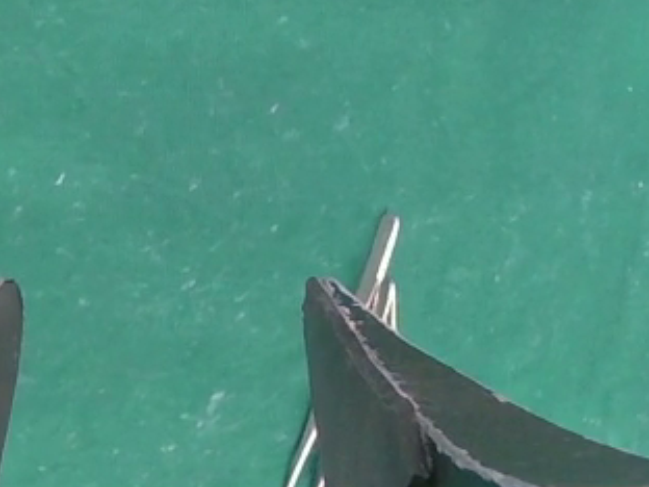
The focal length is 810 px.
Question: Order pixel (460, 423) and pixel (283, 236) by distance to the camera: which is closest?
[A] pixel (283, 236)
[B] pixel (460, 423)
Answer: [B]

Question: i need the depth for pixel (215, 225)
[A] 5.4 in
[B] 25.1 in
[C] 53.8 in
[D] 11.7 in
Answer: [D]

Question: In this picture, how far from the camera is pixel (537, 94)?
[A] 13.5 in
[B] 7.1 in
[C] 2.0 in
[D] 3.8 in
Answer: [A]

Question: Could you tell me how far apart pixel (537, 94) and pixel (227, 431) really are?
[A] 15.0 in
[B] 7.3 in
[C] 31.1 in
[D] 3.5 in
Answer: [B]

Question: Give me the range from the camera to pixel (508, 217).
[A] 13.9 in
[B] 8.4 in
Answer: [A]

